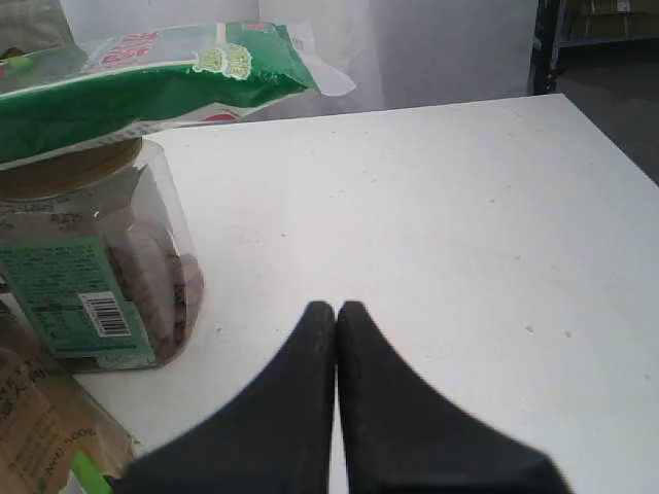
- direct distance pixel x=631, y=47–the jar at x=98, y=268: 139.6 inches
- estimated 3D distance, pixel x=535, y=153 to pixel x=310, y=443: 21.5 inches
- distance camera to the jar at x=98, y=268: 11.6 inches
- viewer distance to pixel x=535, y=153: 21.5 inches
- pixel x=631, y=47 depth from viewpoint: 120.4 inches
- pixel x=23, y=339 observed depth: 12.3 inches
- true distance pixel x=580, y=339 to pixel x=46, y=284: 13.2 inches
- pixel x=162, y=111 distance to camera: 9.4 inches
